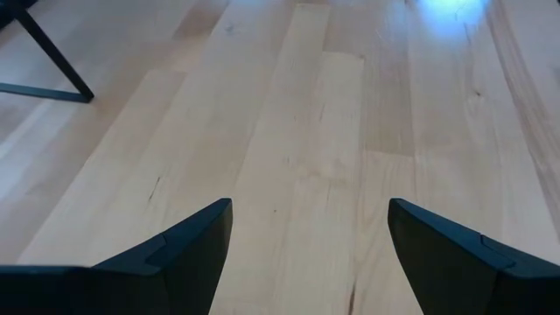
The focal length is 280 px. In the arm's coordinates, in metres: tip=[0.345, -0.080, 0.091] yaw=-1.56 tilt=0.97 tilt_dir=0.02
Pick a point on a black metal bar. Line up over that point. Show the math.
Black metal bar: pixel (24, 90)
Spot straight below the gripper: (300, 274)
Offset right in the picture ~ -0.291 m
Offset up in the picture ~ 0.188 m
Picture right, in the arm's axes = (cos(yaw), sin(yaw)) = (cos(-1.56), sin(-1.56)) = (0.011, -1.000)
Picture up, in the arm's axes = (-sin(yaw), cos(yaw)) = (1.000, 0.011)
Move = offset right * picture right + offset up * picture up = -0.291 * (0.011, -1.000) + 0.188 * (1.000, 0.011) = (0.185, 0.293) m
New position = tip + move = (0.345, -0.080) + (0.185, 0.293) = (0.530, 0.213) m
Length of the move = sqrt(0.185**2 + 0.293**2) = 0.347 m
Lined up before the move (within 0.02 m)? 0.347 >= 0.02, so no
